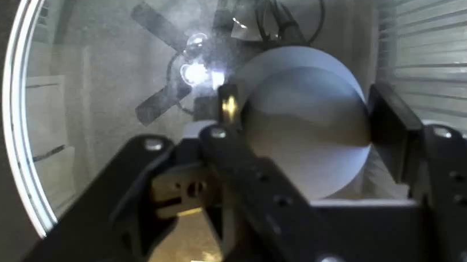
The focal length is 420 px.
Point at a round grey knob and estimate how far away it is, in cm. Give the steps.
Location: (309, 133)
Edges: (265, 51), (347, 185)
Span in pixels = √((347 − 265)² + (185 − 51)²) = 157 px
Actual span ≈ 6.2 cm
Distance from the camera = focal length × actual span / span in pixels = 420 × 6.2 / 157 = 16.6 cm
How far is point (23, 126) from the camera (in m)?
0.204
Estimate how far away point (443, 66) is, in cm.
22.6
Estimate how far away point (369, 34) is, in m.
0.229
